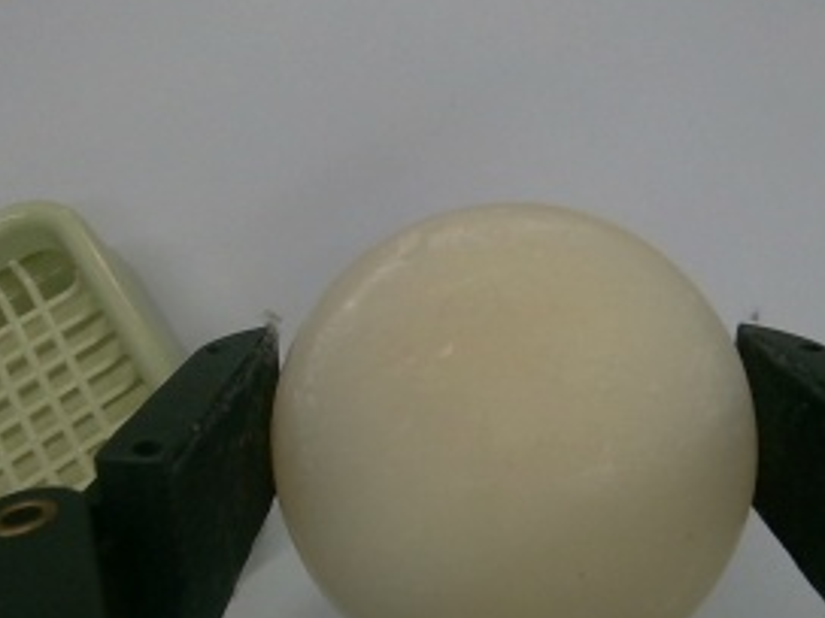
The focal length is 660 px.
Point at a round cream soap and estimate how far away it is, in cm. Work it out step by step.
Position in the image: (514, 422)
Endpoints: (274, 445), (753, 445)
Size in the image = 753 − 274 = 479 px
Real size ≈ 6.2 cm
Distance = focal length × real size / size in the image = 660 × 6.2 / 479 = 8.5 cm
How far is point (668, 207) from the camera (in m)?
0.22
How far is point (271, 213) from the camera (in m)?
0.23
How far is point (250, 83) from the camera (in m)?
0.26
